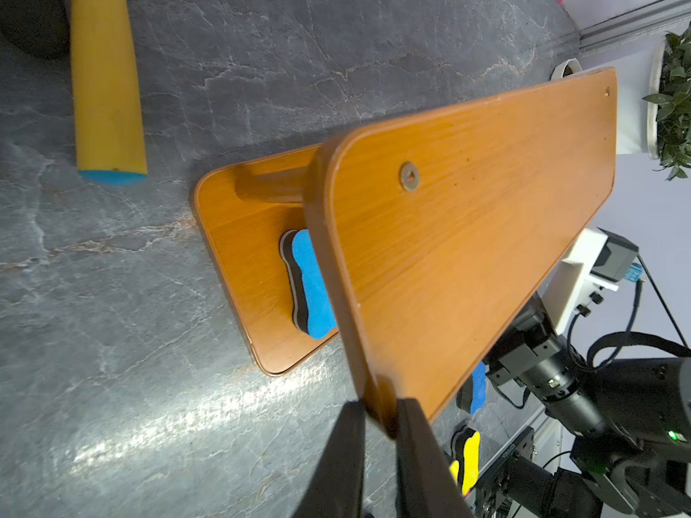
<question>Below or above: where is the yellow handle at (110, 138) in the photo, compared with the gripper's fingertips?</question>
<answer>Above</answer>
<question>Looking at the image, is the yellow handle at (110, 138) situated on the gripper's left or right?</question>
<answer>Left</answer>
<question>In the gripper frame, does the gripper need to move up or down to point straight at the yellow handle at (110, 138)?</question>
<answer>Up</answer>
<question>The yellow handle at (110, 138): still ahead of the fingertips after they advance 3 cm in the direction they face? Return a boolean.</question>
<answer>True</answer>
